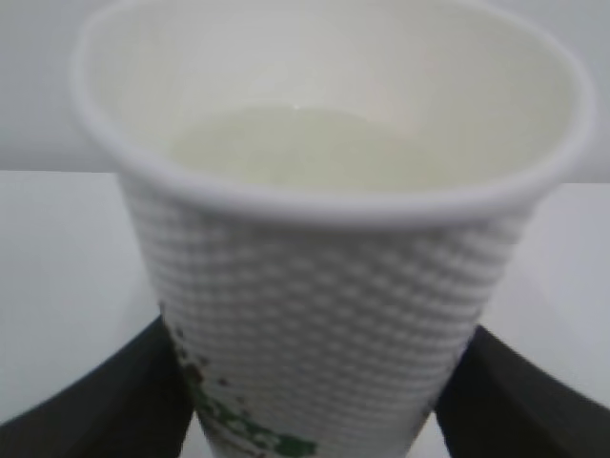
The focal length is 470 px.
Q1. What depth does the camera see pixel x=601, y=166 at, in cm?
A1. roughly 30.3 cm

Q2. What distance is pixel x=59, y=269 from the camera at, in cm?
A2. roughly 18.7 cm

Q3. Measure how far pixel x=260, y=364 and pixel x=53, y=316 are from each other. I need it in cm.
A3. roughly 13.0 cm

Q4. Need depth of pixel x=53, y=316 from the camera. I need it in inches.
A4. roughly 6.6 in

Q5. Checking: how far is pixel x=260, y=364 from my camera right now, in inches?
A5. roughly 2.7 in

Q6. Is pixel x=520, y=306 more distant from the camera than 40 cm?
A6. no

